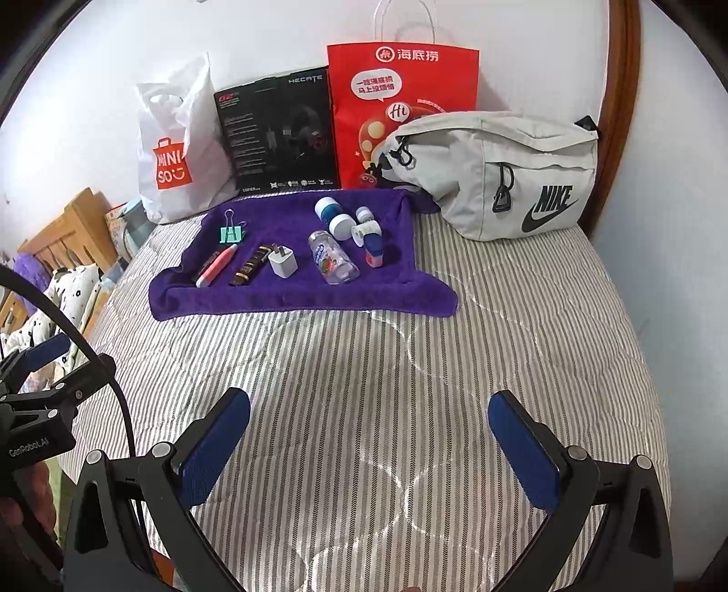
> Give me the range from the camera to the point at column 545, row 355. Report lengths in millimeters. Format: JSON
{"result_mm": 267}
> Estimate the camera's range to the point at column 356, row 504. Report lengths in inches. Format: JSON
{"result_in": 8}
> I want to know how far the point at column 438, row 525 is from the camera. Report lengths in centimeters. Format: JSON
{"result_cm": 18}
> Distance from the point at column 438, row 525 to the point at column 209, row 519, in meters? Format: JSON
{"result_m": 0.21}
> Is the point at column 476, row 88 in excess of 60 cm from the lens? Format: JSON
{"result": false}
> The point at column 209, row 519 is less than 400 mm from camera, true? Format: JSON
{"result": true}
